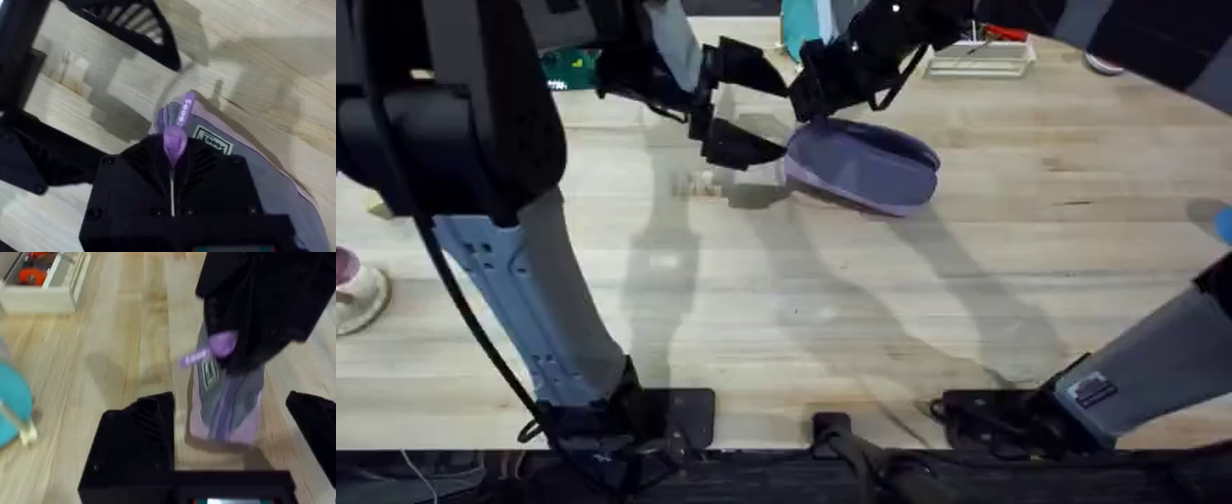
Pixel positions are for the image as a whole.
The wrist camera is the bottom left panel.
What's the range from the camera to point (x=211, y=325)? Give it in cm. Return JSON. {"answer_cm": 20.2}
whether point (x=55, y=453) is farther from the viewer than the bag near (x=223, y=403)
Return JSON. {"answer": true}
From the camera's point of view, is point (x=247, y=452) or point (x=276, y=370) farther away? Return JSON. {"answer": "point (x=276, y=370)"}
